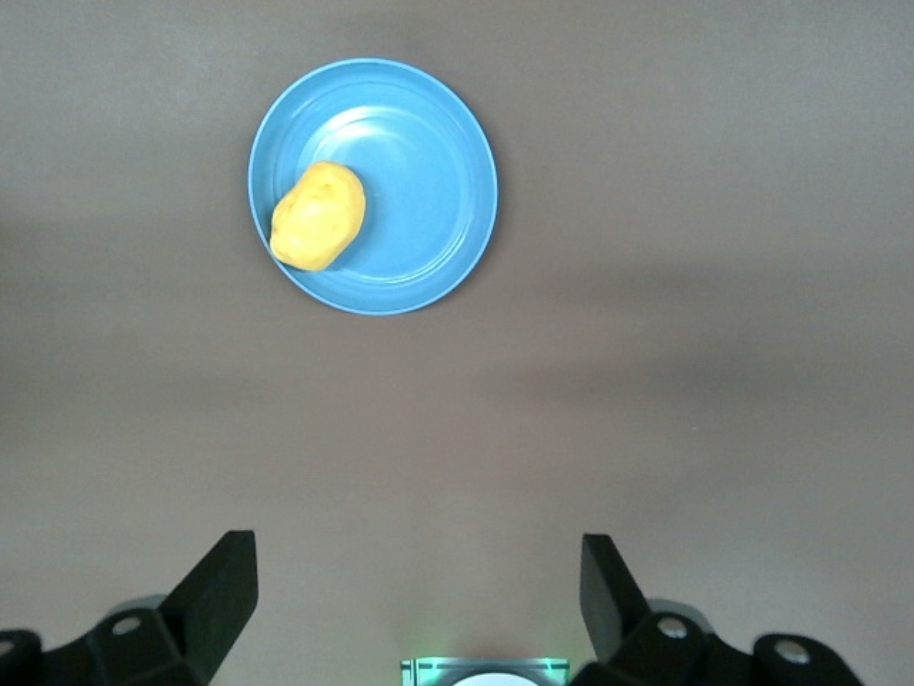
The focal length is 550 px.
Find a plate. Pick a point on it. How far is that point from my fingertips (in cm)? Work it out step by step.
Where the fingertips would meet: pixel (424, 546), depth: about 16.4 cm
Plate: pixel (379, 117), depth: about 44.3 cm
Forward = object depth - fingertip depth = 44.3 - 16.4 = 27.9 cm
Right of the fingertips: about -5.5 cm
Down from the fingertips: about -24.2 cm
Total distance = sqrt(forward^2 + right^2 + down^2) = sqrt(27.9^2 + (-5.5)^2 + (-24.2)^2) = 37.3 cm
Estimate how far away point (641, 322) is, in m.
0.50
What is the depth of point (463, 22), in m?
0.42
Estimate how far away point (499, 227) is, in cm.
47.3
